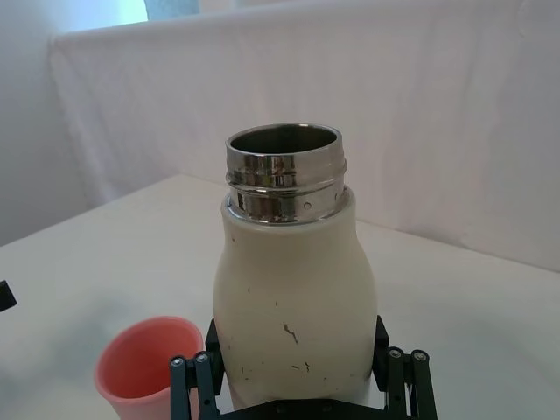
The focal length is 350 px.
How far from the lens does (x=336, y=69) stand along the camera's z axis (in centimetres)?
43.6

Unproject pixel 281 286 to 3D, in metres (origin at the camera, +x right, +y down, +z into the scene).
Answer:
(0.000, 0.024, 0.116)

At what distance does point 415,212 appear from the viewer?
18.17 inches

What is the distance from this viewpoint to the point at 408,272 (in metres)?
0.412

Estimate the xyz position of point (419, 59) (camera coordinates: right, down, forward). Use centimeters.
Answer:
(15.0, -17.0, 37.4)

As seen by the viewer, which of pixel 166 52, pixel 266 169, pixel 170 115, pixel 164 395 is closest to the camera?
pixel 266 169

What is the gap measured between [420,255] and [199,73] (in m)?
0.449

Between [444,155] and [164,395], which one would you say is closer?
[164,395]

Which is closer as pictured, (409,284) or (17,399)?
(17,399)

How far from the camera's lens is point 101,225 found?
22.98 inches

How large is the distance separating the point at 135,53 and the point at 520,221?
68.5 cm

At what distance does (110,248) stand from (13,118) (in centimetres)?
53.9

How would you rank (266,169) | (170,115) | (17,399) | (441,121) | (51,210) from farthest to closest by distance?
(51,210), (170,115), (441,121), (17,399), (266,169)

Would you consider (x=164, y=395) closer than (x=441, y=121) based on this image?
Yes

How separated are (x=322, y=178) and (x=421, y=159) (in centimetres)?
35.7

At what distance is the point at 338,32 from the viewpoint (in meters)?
0.415

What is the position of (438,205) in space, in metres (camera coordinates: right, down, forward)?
(0.199, -0.013, 0.437)

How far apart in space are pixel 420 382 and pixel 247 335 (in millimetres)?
73

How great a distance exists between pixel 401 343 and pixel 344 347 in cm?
22.2

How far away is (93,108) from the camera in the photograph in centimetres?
82.6

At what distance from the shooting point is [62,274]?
46.0 cm

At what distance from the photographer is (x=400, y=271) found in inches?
16.32

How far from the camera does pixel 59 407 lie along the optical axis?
28.5 cm
